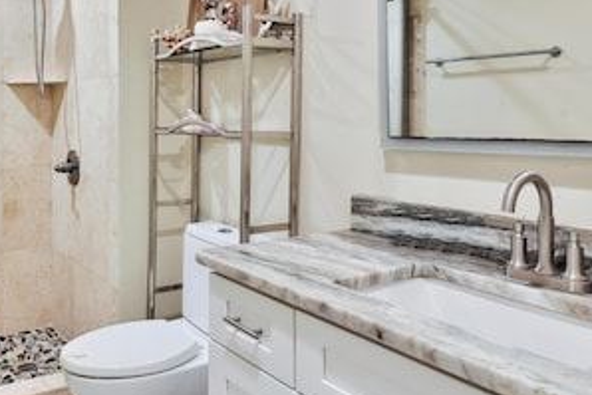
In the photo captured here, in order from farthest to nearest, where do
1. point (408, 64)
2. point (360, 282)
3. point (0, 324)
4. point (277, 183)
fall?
point (0, 324) > point (277, 183) > point (408, 64) > point (360, 282)

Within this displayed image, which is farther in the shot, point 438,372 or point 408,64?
point 408,64

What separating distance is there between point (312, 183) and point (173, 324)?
74 cm

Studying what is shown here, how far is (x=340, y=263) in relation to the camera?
1338mm

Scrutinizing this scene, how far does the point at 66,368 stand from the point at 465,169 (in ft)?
4.16

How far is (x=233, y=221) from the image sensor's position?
220 cm

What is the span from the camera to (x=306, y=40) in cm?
183

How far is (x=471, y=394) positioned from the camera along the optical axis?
0.89m

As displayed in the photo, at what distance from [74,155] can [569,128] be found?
6.55 ft

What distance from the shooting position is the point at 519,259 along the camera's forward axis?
1307 mm

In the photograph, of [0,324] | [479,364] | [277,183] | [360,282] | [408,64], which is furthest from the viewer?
[0,324]

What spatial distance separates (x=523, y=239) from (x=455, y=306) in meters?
0.19

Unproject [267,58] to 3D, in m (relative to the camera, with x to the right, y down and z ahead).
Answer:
(-0.11, -0.49, 1.98)

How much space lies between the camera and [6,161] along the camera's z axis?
2.69 metres

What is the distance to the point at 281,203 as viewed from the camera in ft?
6.51

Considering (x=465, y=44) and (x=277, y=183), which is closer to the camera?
(x=465, y=44)

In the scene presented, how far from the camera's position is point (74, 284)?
2.65m

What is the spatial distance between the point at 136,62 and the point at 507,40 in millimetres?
1384

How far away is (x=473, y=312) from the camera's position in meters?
1.30

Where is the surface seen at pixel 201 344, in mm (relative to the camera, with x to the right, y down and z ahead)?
(-333, 494, 1961)

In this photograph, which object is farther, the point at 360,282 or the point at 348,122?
the point at 348,122

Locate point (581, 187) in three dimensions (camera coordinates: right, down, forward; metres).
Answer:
(0.56, -0.03, 1.32)

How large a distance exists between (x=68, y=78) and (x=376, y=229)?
1754mm
